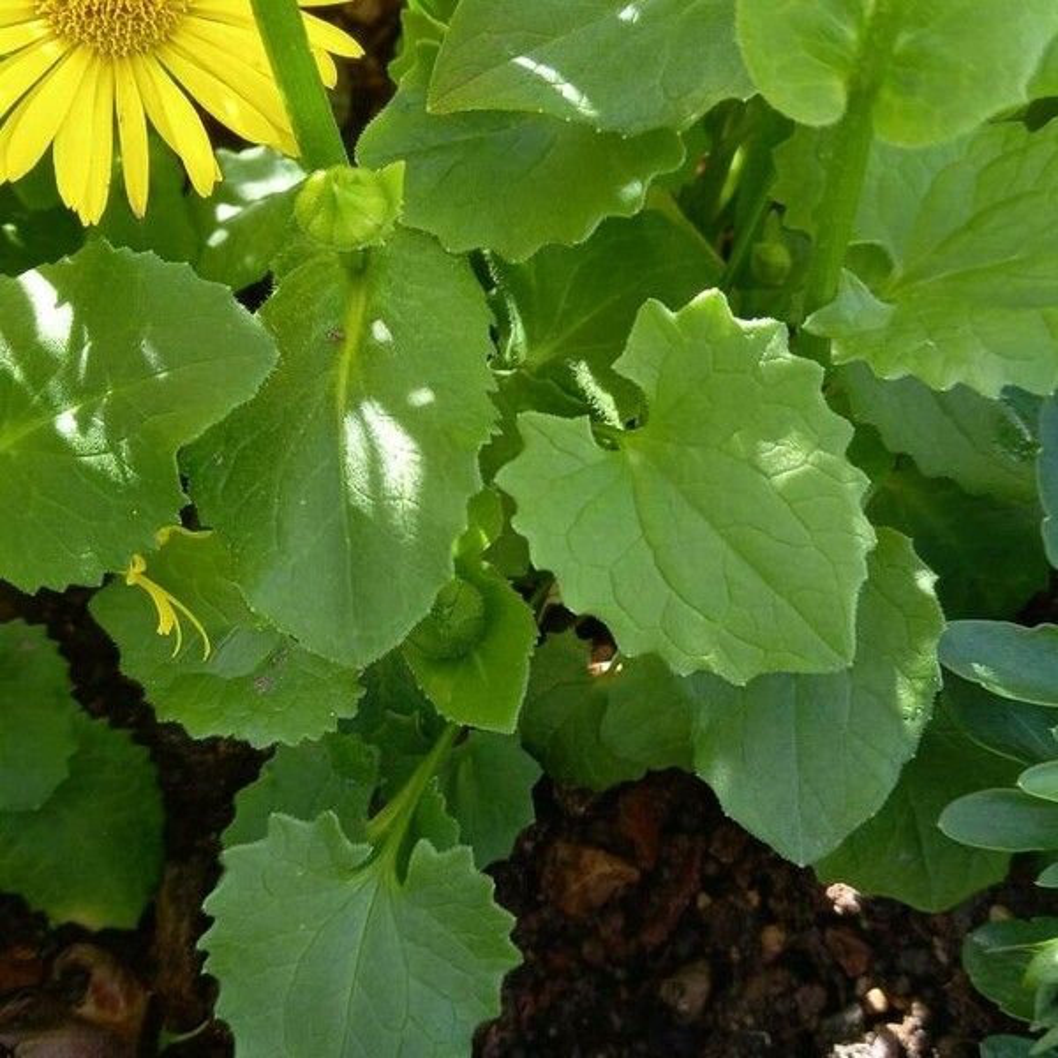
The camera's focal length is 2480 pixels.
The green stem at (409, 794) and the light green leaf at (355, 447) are 7.2 centimeters apart.
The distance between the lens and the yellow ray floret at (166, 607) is 38.5 centimeters.
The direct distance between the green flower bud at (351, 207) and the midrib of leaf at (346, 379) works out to 3.0 centimeters.
